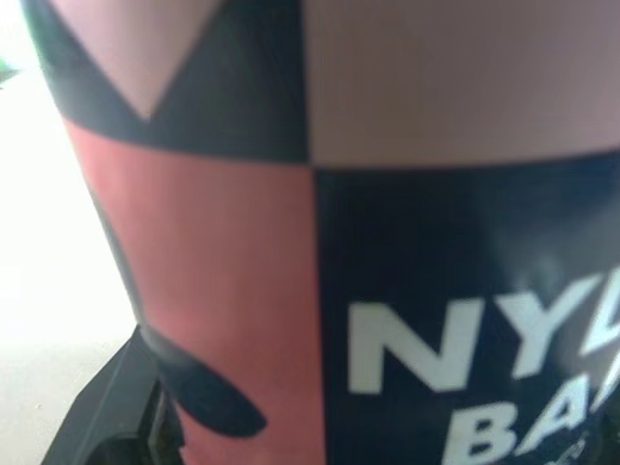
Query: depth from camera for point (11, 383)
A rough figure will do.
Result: 13 cm
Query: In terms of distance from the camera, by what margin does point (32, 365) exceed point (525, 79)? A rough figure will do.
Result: 10 cm
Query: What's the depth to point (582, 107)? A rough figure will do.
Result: 4 cm
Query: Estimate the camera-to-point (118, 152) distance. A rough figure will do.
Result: 5 cm
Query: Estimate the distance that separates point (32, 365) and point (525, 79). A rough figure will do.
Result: 15 cm
